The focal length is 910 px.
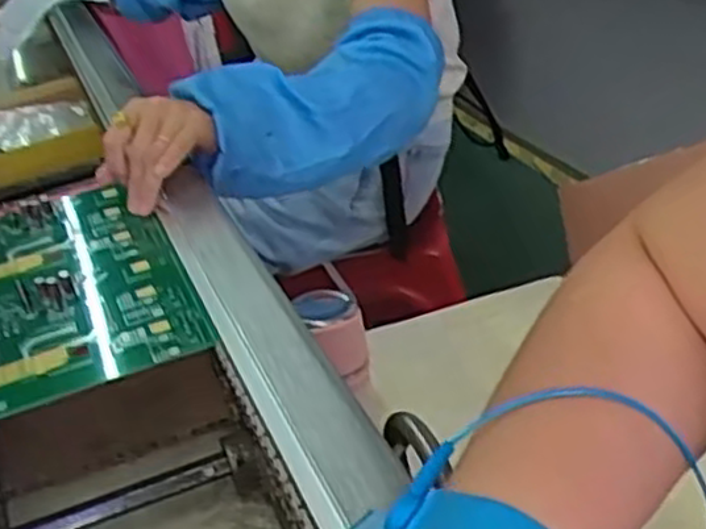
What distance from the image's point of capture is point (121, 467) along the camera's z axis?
62.0 centimetres

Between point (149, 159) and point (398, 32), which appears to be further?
point (398, 32)

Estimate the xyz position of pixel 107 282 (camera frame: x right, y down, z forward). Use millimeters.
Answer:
(-168, 12, 617)

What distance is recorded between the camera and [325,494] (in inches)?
16.57

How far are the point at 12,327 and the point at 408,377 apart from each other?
1.177 ft

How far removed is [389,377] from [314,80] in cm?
27.1

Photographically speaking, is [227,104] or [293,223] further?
[293,223]

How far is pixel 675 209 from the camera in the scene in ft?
1.171

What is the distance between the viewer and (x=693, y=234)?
343 millimetres

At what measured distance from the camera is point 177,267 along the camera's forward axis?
0.634 metres

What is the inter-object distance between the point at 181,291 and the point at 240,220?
499 mm

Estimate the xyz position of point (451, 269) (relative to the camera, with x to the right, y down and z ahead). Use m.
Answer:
(0.139, 0.007, 1.298)

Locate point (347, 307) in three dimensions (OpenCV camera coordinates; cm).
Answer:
(-0.4, 3.2, 68.0)

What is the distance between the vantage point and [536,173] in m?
2.191

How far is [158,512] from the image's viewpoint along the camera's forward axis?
0.571m

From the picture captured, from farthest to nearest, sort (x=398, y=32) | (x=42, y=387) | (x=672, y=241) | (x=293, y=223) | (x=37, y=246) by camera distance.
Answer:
(x=293, y=223) → (x=398, y=32) → (x=37, y=246) → (x=42, y=387) → (x=672, y=241)

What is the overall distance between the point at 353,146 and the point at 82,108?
1.892 ft

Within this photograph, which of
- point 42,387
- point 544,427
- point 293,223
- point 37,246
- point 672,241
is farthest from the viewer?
point 293,223

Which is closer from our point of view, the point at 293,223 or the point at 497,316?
the point at 497,316

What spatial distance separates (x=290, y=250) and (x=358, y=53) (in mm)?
363

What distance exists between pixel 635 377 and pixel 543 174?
194.2cm

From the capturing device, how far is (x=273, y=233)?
112.3 centimetres

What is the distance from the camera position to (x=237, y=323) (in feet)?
1.770
